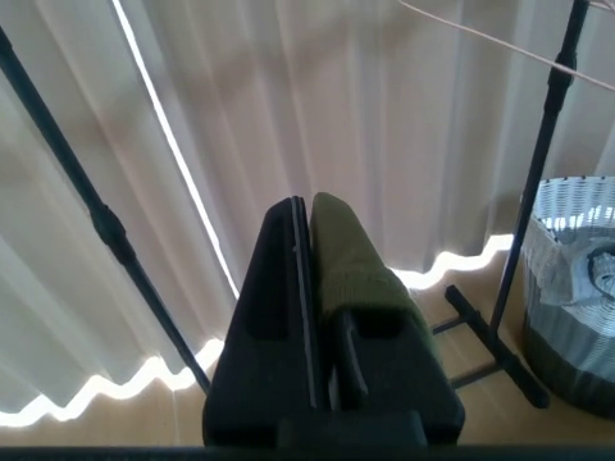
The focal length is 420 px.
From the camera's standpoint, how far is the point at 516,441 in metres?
0.995

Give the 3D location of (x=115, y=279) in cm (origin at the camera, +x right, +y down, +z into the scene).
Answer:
(-45.9, 11.8, 95.5)

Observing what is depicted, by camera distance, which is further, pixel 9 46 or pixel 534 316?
pixel 534 316

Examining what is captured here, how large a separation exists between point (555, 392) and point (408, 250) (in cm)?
49.4

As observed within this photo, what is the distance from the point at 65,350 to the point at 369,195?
3.012 feet

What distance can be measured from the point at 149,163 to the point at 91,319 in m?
0.498

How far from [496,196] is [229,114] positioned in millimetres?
812

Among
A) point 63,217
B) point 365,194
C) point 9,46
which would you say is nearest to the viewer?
point 9,46

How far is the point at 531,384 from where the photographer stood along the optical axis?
105.6 cm

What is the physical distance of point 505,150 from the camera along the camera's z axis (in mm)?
1117

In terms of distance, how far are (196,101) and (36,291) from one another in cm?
59.2

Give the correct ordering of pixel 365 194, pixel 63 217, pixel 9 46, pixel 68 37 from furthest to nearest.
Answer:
pixel 365 194, pixel 63 217, pixel 68 37, pixel 9 46

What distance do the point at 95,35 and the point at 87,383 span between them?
1.008m

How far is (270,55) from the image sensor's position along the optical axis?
75.5 centimetres

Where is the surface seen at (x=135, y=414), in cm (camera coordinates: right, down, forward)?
(-49.4, 52.5, 114.2)

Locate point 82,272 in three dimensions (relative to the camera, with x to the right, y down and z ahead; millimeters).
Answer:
(-535, 99, 943)

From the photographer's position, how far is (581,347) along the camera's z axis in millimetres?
898

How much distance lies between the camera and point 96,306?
1.017m

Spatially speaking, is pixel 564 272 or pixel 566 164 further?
pixel 566 164

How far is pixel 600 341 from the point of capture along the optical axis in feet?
2.812

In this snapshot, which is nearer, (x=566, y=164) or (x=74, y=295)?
(x=74, y=295)

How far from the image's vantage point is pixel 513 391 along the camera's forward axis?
1.070 m

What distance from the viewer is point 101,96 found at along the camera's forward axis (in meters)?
0.703
